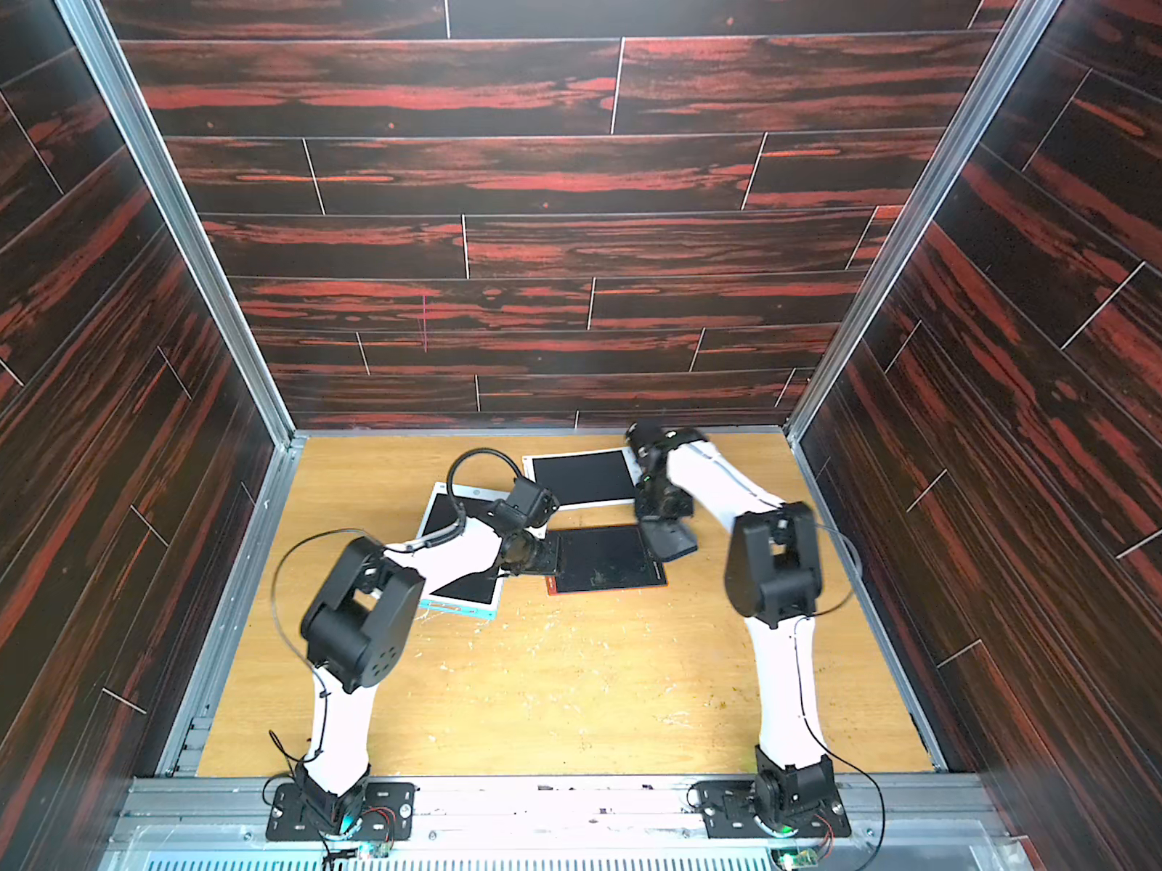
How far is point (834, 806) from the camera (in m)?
0.751
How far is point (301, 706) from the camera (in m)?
0.856
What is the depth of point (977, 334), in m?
0.761
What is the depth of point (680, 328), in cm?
103.2
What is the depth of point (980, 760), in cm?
77.6
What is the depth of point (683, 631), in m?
0.938
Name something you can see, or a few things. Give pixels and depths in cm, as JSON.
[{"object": "aluminium front rail", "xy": [474, 824], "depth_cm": 74.3}]
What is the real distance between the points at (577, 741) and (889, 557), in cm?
64.5
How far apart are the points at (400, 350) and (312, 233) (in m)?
0.258
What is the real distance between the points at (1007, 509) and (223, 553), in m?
1.263
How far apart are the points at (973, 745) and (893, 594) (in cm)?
24.3
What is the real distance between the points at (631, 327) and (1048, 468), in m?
0.639
